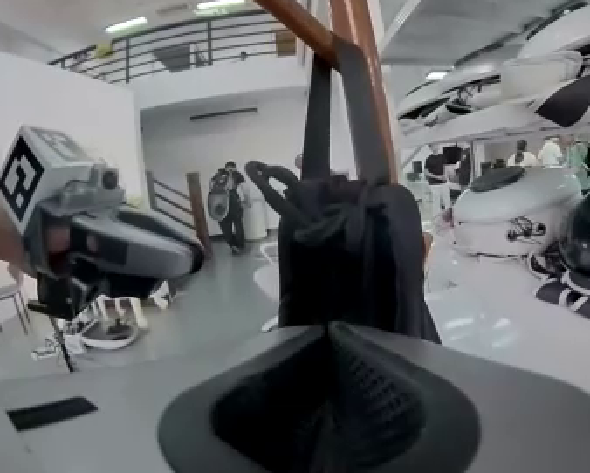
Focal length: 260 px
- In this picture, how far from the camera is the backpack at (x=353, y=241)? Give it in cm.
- 13.3 cm
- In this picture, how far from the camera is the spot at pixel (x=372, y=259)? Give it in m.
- 0.133 m
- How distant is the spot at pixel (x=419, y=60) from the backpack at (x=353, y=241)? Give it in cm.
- 143.5 cm
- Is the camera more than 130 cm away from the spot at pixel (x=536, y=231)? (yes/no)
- no
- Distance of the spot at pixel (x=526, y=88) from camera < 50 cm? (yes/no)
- yes
